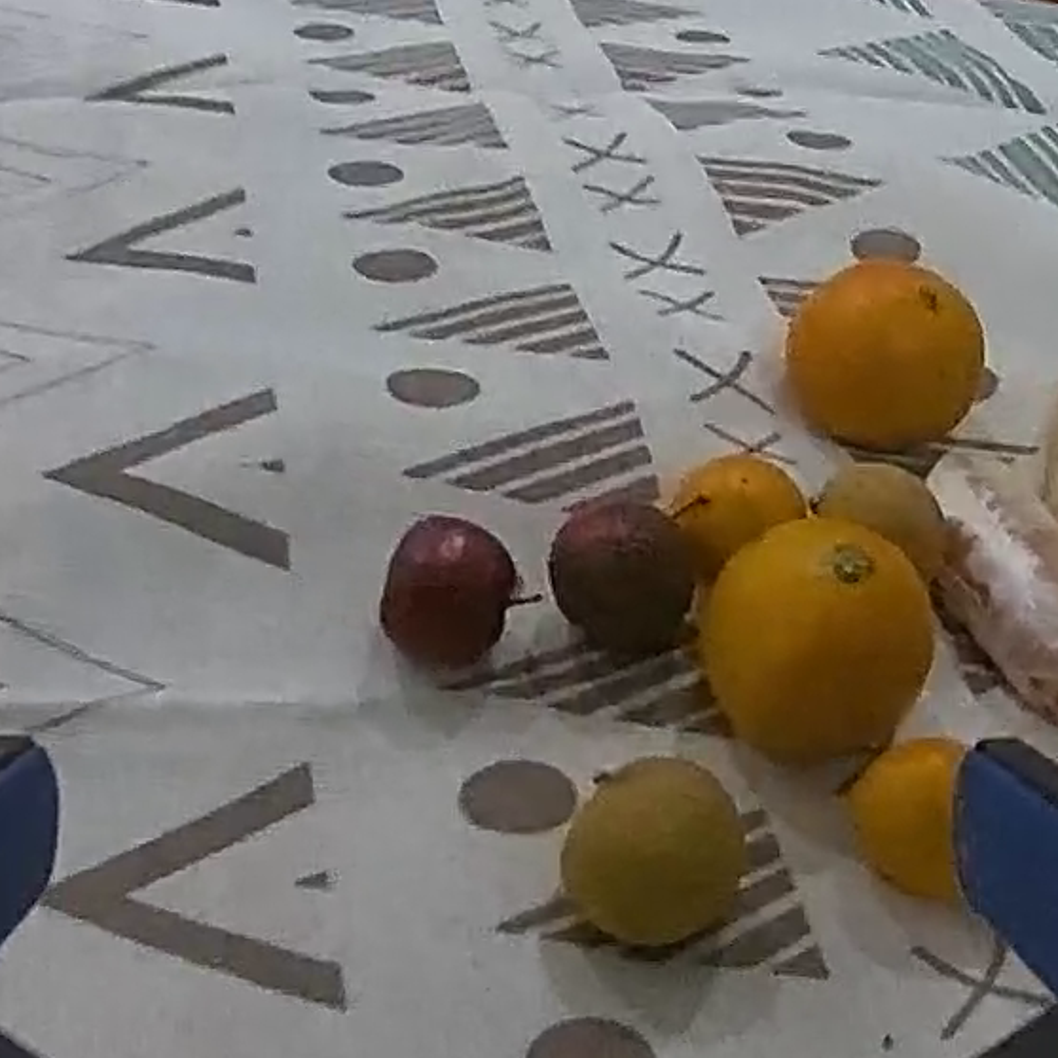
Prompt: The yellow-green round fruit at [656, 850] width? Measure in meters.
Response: Maybe 0.025 meters.

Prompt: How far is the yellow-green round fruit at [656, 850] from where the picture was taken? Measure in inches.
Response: Estimated at 7.3 inches.

